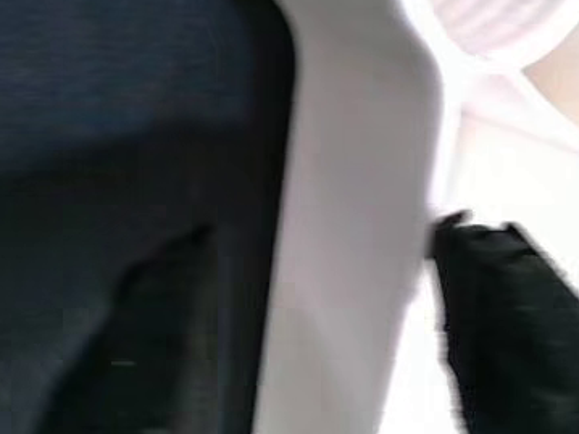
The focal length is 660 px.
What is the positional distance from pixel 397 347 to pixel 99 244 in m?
0.053

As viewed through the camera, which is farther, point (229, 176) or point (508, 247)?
point (229, 176)

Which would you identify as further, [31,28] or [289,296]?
[289,296]

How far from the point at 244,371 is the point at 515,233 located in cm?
7.5

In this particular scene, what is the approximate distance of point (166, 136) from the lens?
0.112m

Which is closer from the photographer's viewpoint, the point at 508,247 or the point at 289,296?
the point at 508,247

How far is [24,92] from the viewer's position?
9.5 centimetres

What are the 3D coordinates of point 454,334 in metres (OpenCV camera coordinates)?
(0.022, 0.015, 0.088)

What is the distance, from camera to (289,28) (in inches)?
4.58

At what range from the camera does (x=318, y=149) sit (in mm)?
113

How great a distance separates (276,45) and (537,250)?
57 millimetres

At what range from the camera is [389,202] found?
0.325ft

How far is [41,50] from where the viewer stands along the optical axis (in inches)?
3.70

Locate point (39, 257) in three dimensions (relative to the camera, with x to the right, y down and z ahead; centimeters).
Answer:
(-4.1, 0.7, 10.7)

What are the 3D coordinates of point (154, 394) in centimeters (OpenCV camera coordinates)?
(-1.3, 1.7, 6.4)

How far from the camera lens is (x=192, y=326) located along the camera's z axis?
7.5cm

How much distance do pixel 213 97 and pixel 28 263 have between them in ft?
0.137

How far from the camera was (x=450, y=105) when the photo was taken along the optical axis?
8.8cm

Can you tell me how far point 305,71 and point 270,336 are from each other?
0.180 ft

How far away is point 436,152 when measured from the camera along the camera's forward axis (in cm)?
9.0

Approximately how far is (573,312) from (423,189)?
0.085 feet
